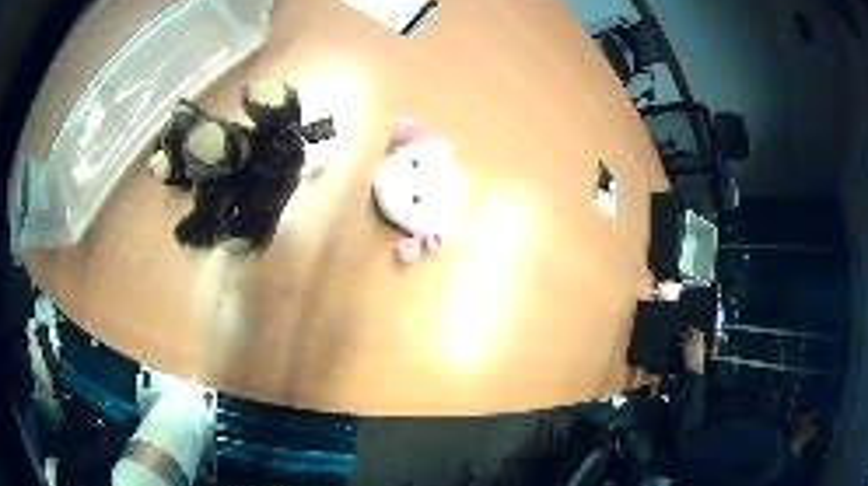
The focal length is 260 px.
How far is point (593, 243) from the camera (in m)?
0.731
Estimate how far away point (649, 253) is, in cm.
107.9
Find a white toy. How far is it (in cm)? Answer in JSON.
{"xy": [418, 180], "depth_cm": 30.5}
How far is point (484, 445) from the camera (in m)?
1.587
